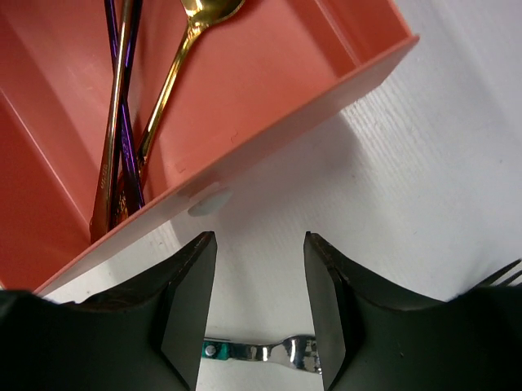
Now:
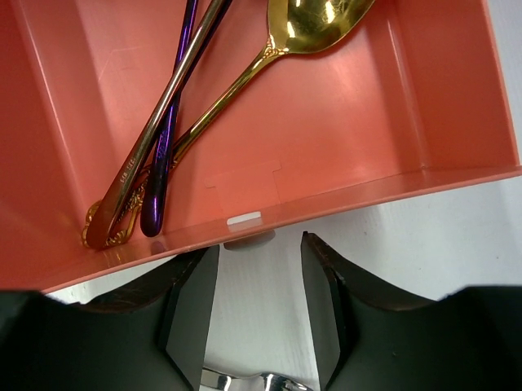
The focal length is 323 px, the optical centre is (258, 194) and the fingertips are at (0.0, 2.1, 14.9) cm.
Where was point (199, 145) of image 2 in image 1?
[160, 137]
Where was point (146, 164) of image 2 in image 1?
[120, 169]
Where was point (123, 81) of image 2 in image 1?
[86, 102]
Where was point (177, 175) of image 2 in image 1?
[150, 169]
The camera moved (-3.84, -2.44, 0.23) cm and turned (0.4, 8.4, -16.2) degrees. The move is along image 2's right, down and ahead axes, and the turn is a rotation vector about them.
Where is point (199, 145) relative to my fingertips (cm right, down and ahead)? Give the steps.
Match in image 1: (160, 137)
Lens distortion: small
Corrected for the turn = (160, 137) rotated by (-0.4, -8.4, 16.2) degrees = (127, 103)
Shift in x = 127 − 199 = -72 px
Pixels from centre = 127 − 258 = -131 px
Depth = (focal length × move right − pixels from centre × move ahead) / shift = (323 × (-3.84) − (-131) × 0.23) / (-72) = (-1240.32 − (-30.13)) / (-72) = -1210.19 / (-72) = 16.8 cm
Right of the camera = (x − centre x) × depth / focal length = (199 − 258) × 16.8 / 323 = -3.1 cm
Down from the camera = (y − centre y) × depth / focal length = (145 − 194) × 16.8 / 323 = -2.5 cm
Offset = (right, down, depth) − fingertips = (-3.1, -2.5, 16.8) − (0.0, 2.1, 14.9) = (-3.1, -4.6, 1.9) cm
Between the fingers? no
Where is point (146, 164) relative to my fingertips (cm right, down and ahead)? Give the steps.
Match in image 1: (120, 169)
Lens distortion: small
Corrected for the turn = (120, 169) rotated by (-0.4, -8.4, 16.2) degrees = (74, 122)
Shift in x = 74 − 146 = -72 px
Pixels from centre = 74 − 258 = -184 px
Depth = (focal length × move right − pixels from centre × move ahead) / shift = (323 × (-3.84) − (-184) × 0.23) / (-72) = (-1240.32 − (-42.32)) / (-72) = -1198 / (-72) = 16.6 cm
Right of the camera = (x − centre x) × depth / focal length = (146 − 258) × 16.6 / 323 = -5.8 cm
Down from the camera = (y − centre y) × depth / focal length = (164 − 194) × 16.6 / 323 = -1.5 cm
Offset = (right, down, depth) − fingertips = (-5.8, -1.5, 16.6) − (0.0, 2.1, 14.9) = (-5.8, -3.6, 1.7) cm
Between the fingers? no
